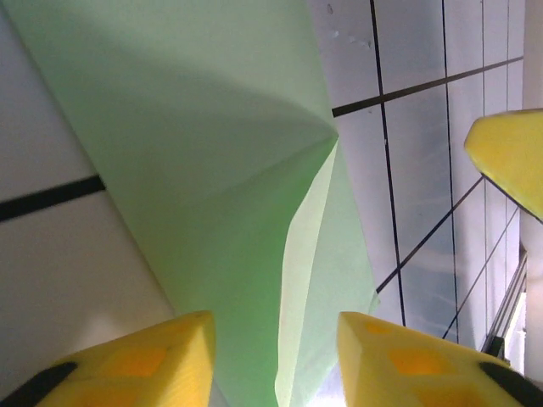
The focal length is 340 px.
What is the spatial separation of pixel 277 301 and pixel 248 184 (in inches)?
1.88

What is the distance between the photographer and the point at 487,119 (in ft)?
0.510

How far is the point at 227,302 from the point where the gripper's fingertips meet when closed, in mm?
23

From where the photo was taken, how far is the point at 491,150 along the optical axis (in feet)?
0.520

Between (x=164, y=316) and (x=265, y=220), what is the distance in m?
0.046

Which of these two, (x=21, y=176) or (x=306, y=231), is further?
(x=306, y=231)

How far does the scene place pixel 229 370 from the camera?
114mm

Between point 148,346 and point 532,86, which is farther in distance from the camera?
point 532,86

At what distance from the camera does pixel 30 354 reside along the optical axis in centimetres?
7.3

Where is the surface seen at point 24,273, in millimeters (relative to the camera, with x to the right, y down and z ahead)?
(-53, 15, 71)

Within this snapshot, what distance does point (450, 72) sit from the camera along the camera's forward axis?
244 mm

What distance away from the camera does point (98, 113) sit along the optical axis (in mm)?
79

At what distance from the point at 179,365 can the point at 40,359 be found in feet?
0.118

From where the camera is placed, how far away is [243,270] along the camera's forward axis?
0.115m

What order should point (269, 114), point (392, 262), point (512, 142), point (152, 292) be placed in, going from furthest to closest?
point (392, 262)
point (512, 142)
point (269, 114)
point (152, 292)

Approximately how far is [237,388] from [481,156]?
0.492 ft

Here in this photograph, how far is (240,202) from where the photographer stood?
0.112m

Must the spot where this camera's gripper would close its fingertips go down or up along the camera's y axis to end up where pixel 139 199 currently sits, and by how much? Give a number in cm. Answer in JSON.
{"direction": "up", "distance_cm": 3.6}

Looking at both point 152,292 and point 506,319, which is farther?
point 506,319

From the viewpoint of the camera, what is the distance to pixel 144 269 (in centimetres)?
9.0

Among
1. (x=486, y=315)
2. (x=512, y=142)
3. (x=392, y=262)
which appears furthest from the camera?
(x=486, y=315)

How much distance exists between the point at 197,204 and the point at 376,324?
2.33 inches

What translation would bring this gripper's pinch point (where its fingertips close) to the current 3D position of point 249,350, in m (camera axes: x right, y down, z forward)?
(-0.009, 0.018, 0.026)

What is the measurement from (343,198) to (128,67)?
0.344 feet

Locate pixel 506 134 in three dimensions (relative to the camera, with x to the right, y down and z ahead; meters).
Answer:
(0.110, -0.033, 0.155)

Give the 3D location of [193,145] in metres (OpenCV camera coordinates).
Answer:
(-0.022, -0.018, 0.098)

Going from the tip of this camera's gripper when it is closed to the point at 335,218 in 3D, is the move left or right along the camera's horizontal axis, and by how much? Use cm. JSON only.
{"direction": "right", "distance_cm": 2.8}
